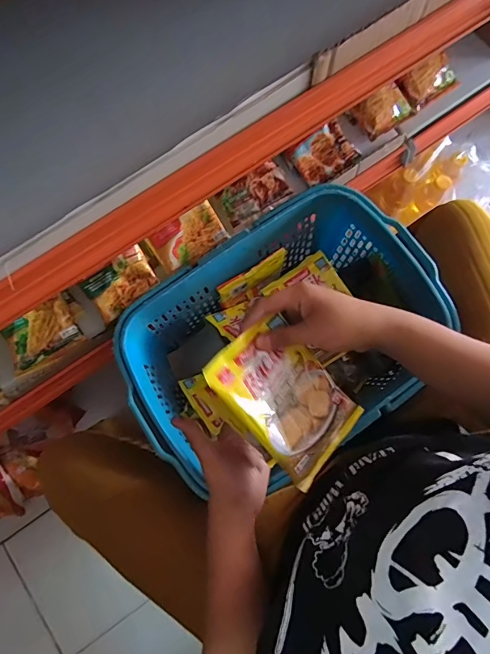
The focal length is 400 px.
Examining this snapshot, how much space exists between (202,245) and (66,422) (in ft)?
1.821

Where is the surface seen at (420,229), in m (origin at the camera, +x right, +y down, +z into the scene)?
(0.251, -0.140, 0.569)

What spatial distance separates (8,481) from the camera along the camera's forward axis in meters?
0.817

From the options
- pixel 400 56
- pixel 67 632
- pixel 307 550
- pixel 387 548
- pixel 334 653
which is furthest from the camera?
pixel 67 632

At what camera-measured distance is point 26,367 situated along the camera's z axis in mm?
516

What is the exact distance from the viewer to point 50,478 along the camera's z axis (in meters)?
0.481

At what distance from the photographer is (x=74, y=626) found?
94.5cm

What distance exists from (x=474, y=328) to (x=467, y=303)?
3.5 centimetres

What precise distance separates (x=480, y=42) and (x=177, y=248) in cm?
56.8

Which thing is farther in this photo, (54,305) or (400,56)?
(54,305)

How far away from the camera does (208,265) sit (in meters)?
0.516

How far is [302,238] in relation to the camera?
607mm

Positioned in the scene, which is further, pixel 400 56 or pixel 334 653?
pixel 400 56

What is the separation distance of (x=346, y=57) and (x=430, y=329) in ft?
0.763

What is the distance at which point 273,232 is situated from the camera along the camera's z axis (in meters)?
0.535

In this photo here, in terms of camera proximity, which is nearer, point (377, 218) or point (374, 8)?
point (374, 8)

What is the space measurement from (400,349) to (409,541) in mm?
171

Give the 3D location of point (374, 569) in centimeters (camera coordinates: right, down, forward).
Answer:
(7.8, 14.7, 24.1)

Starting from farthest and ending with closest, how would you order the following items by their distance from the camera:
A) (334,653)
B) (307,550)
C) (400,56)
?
(400,56)
(307,550)
(334,653)

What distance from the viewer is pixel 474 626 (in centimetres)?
18.1

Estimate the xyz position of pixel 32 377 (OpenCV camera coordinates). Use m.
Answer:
(-0.274, 0.065, 0.511)

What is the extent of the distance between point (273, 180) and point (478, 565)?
0.487 metres

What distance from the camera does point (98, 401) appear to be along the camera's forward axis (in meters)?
0.914
